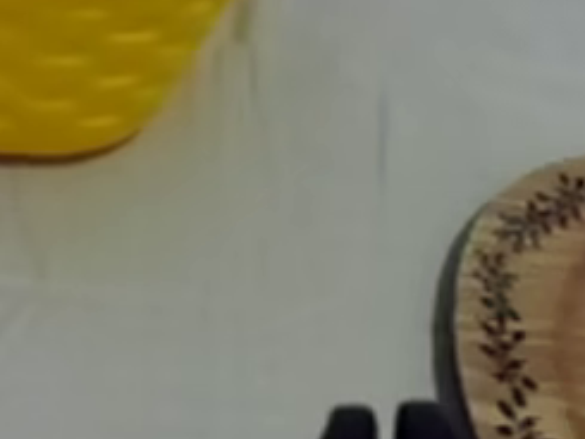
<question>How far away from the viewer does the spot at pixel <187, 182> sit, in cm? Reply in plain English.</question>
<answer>The camera sees the spot at pixel <187, 182> at a depth of 41.6 cm.</answer>
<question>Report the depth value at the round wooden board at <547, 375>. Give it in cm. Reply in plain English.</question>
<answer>From where the picture was taken, the round wooden board at <547, 375> is about 37.5 cm away.</answer>
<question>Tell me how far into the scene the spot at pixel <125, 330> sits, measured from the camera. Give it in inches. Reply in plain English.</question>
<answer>Seen from the camera, the spot at pixel <125, 330> lies at a depth of 13.7 in.</answer>
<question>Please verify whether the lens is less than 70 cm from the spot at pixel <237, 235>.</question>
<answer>yes</answer>
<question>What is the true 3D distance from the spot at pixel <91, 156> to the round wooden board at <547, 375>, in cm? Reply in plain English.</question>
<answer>The estimated distance from the round wooden board at <547, 375> to the spot at pixel <91, 156> is 22.2 cm.</answer>
